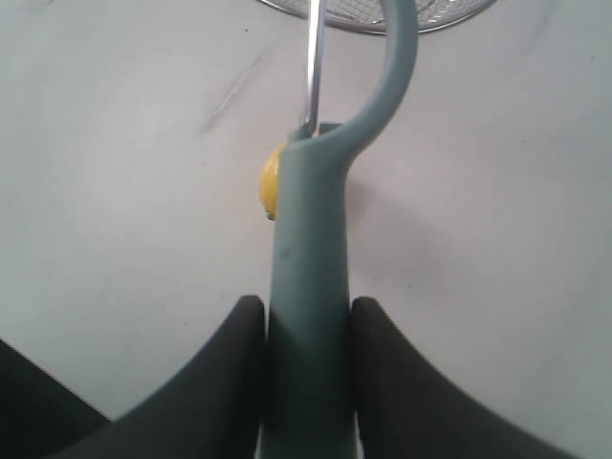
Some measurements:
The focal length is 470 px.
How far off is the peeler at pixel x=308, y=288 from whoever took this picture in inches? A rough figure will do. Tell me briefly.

4 inches from the camera.

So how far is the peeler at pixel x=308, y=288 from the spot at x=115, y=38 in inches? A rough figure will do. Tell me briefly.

Around 15 inches, point to point.

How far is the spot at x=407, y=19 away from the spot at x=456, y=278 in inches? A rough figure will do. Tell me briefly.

Roughly 10 inches.

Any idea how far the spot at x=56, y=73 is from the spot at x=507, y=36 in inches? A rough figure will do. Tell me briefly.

~15 inches

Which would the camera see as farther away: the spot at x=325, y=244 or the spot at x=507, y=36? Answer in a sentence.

That's the spot at x=507, y=36.

